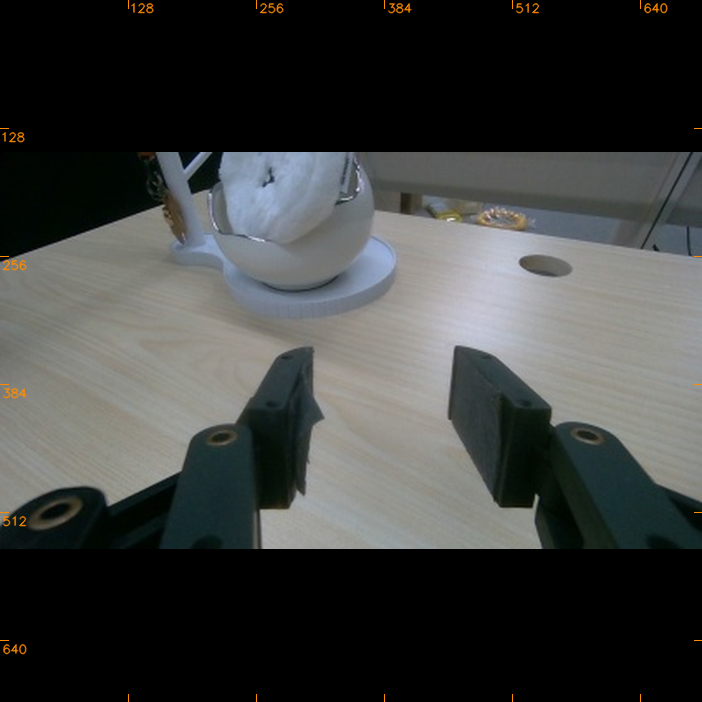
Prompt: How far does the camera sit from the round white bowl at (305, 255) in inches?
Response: 10 inches

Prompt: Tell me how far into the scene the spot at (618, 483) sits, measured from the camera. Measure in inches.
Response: 2 inches

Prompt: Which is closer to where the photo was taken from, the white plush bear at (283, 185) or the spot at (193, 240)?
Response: the white plush bear at (283, 185)

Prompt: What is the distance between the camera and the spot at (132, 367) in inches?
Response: 10 inches

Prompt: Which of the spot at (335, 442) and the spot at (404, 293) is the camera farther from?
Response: the spot at (404, 293)

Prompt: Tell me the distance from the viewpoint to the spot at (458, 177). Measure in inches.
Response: 59 inches

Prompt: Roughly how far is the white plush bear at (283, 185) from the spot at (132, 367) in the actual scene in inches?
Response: 7 inches

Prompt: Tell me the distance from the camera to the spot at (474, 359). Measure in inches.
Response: 4 inches

